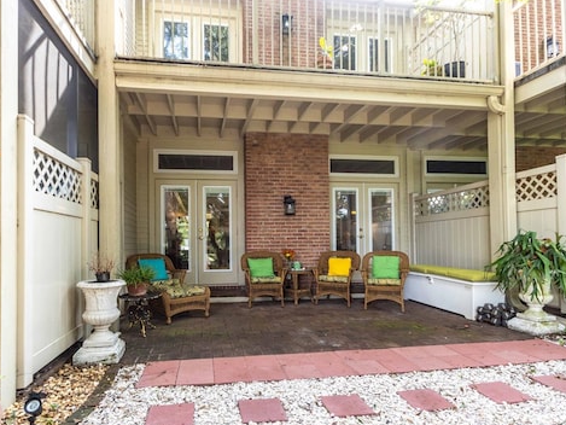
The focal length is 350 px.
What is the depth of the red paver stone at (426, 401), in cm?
226.0
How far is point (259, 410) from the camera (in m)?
2.119
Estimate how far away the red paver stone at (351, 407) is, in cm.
216.4
